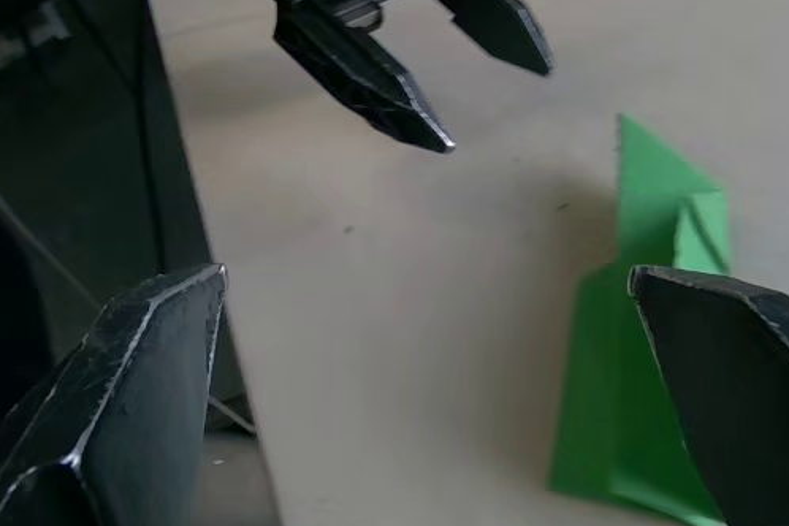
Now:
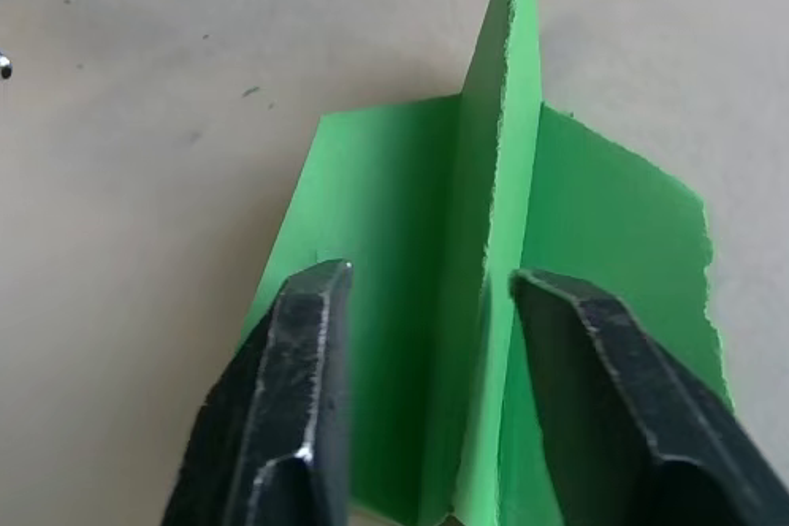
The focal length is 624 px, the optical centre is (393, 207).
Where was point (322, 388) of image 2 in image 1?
on the gripper
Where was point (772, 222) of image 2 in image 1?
out of view
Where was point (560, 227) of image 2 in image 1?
hidden
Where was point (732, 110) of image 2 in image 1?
out of view
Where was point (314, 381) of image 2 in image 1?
on the gripper
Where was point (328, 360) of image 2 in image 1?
on the gripper
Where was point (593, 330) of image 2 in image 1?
on the gripper
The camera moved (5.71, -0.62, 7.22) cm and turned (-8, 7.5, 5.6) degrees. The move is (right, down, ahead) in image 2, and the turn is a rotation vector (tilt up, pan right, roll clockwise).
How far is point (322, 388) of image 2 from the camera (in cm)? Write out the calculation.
Match in image 1: it moves with the camera, so can't triangulate
Estimated depth ≈ 6.6 cm
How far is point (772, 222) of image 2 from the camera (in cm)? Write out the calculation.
Match in image 1: out of view, so can't triangulate
Estimated depth ≈ 13.3 cm
